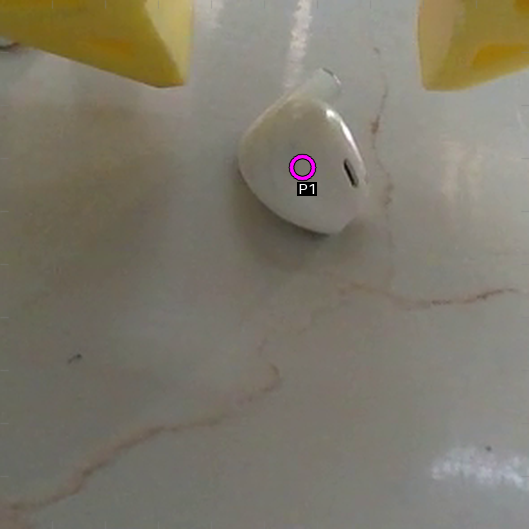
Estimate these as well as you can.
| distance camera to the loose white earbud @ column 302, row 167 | 8.6 cm |
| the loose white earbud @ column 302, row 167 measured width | 1.4 cm |
